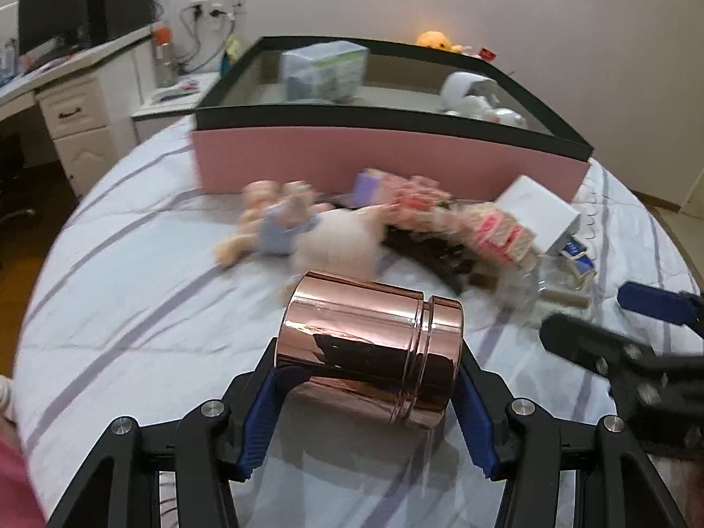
Prompt: camera to the rose-gold metal canister at pixel column 379, row 350 distance pls
A rough figure will do.
Response: Approximately 91 mm.

Prompt: Can the hand, opened 29 mm, get around the rose-gold metal canister at pixel column 379, row 350? Return a boolean.
Response: False

